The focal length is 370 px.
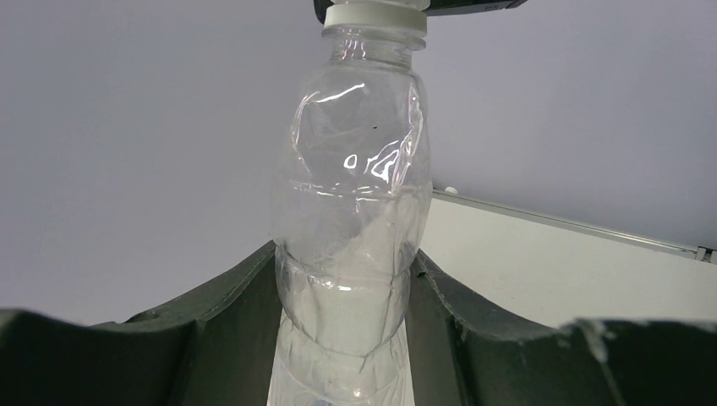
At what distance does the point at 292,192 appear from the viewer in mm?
102

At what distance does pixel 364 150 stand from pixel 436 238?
0.80 metres

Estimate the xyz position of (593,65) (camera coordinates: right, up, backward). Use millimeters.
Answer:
(419, 251, -641)

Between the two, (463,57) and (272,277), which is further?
(463,57)

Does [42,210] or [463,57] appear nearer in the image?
[42,210]

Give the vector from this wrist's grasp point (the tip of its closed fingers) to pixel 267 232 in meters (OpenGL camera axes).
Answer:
(-0.181, -0.035, -0.616)

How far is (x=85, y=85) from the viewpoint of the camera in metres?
0.50

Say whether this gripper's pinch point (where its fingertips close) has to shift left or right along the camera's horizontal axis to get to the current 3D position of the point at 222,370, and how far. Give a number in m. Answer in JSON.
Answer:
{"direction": "left", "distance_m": 0.024}

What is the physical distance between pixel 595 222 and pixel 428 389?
87.4cm

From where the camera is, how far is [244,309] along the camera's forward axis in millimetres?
92

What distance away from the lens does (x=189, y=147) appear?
0.62m

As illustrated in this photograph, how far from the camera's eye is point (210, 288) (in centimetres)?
9.3

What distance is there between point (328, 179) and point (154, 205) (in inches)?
23.47

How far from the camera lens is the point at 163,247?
62.4cm

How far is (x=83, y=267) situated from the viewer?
0.55 metres

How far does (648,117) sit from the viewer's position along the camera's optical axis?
0.63 metres

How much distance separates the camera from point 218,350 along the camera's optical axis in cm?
7.6

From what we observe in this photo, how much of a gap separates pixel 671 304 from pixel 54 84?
96.9cm

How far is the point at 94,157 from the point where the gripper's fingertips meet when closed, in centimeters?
54.0

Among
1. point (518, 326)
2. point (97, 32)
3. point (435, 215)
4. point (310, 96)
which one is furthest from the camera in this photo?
point (435, 215)

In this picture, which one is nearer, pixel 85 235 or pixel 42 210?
pixel 42 210

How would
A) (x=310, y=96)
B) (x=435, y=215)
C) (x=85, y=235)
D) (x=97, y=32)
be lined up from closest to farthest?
(x=310, y=96), (x=97, y=32), (x=85, y=235), (x=435, y=215)

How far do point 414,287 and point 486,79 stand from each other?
2.611 ft

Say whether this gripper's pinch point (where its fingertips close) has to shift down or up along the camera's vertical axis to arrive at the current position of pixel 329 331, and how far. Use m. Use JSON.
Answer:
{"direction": "down", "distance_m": 0.020}

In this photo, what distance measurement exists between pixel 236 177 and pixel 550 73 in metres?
0.63

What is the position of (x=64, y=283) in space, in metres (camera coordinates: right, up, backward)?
(-0.432, -0.113, -0.535)

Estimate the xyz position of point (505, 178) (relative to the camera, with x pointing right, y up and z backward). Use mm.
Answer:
(368, 73, -903)
